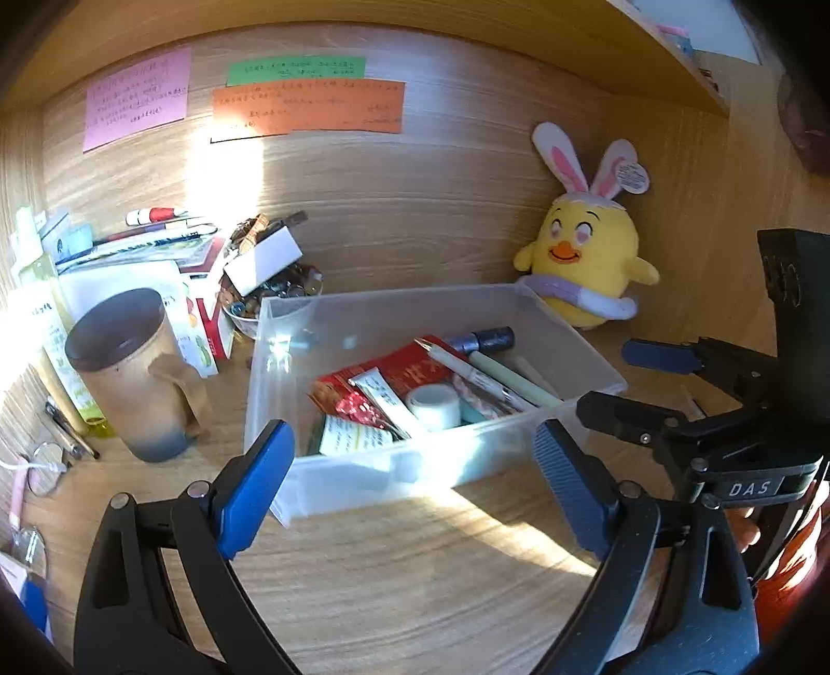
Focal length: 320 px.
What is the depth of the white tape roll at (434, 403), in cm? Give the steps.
Actual span ≈ 3.5 cm
Edge pixels: (413, 414), (459, 401)
Span in the image = sqrt((459 - 413)^2 + (414 - 401)^2) = 48 px
Depth = focal length * actual span / span in the image = 320 * 3.5 / 48 = 23.3 cm
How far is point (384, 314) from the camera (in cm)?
28.7
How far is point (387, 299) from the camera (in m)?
0.278
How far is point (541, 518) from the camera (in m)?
0.190
